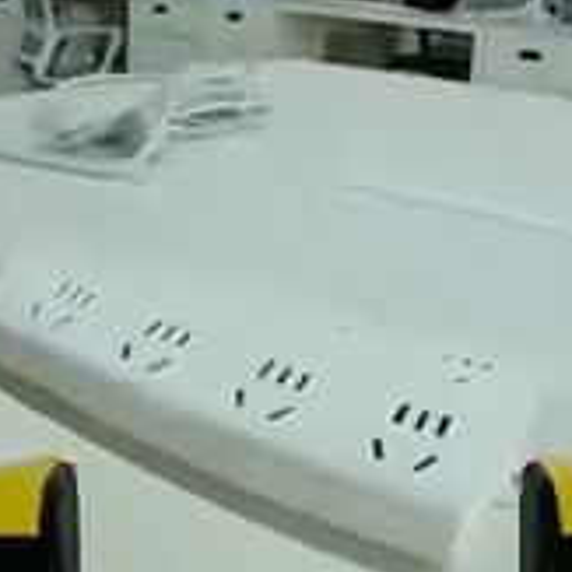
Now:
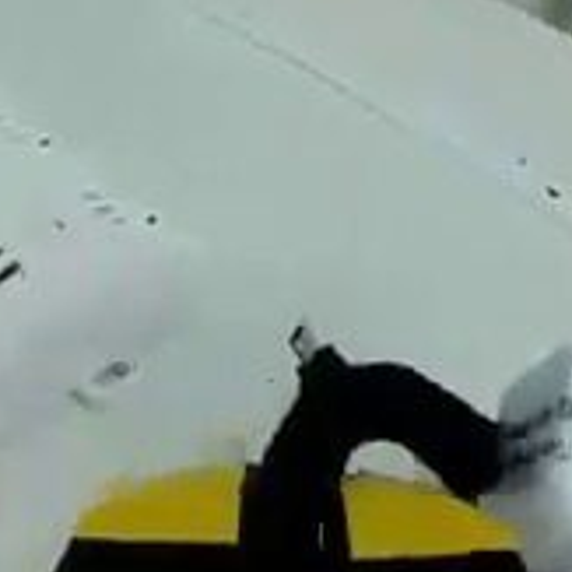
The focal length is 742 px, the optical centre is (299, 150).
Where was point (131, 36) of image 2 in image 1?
[332, 228]
